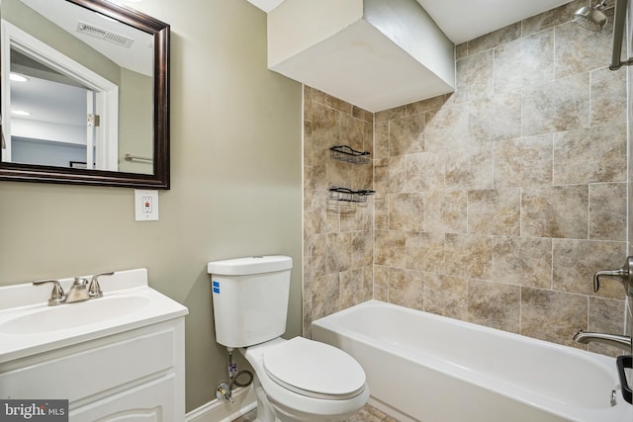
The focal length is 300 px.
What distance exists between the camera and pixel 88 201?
1.23 meters

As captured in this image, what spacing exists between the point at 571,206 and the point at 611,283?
438 millimetres

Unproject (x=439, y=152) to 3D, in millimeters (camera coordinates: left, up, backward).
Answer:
(-910, 431, -2211)

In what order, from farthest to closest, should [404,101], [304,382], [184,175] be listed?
[404,101], [184,175], [304,382]

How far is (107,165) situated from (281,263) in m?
0.93

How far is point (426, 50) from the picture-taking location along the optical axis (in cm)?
180

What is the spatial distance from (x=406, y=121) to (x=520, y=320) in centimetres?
160

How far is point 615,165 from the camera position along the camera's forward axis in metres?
1.55

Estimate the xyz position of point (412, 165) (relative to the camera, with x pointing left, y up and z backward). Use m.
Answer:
(-0.76, 0.36, -2.36)

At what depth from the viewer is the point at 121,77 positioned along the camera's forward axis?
1314 mm

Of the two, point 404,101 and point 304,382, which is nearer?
point 304,382

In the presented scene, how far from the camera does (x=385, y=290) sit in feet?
8.37

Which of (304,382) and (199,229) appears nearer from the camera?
(304,382)

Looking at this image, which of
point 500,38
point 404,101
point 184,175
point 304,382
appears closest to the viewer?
point 304,382

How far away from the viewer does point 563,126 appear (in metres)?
1.70

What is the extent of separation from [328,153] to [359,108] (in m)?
0.56

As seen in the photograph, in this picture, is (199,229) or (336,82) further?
(336,82)

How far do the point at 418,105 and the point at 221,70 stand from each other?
4.91 ft

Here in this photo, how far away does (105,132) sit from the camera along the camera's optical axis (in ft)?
4.12

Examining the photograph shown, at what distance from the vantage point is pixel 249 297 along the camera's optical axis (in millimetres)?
1535

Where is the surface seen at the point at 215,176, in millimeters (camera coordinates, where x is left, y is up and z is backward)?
(551, 188, -1625)

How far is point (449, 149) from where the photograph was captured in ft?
7.09

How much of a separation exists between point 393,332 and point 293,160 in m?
1.55
